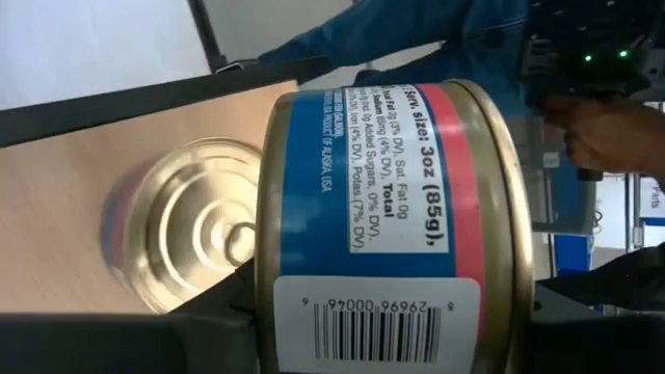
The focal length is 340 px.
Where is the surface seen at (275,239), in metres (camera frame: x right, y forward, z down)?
(-0.011, 0.064, 0.009)

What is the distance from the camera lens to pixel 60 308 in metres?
0.137

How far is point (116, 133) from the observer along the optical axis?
154 millimetres

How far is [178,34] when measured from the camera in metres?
0.328

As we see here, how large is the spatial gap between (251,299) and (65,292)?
0.124 m

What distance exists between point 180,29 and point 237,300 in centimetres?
34.8

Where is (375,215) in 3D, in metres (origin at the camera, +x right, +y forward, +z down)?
(0.008, 0.064, 0.005)

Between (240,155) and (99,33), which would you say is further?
(99,33)

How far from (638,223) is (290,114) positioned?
10.386ft

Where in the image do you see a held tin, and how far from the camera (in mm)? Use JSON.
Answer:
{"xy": [384, 217], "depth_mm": 64}

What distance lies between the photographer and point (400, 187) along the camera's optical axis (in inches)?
2.60

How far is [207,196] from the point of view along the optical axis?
0.464 ft

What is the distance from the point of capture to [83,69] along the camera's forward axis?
0.269 m

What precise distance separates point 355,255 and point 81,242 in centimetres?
13.9

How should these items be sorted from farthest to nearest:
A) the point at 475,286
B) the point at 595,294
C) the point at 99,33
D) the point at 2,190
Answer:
the point at 595,294 > the point at 99,33 > the point at 2,190 > the point at 475,286

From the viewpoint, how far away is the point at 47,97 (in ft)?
0.824

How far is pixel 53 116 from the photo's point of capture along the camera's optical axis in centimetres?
11.0

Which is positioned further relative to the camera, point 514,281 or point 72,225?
point 72,225
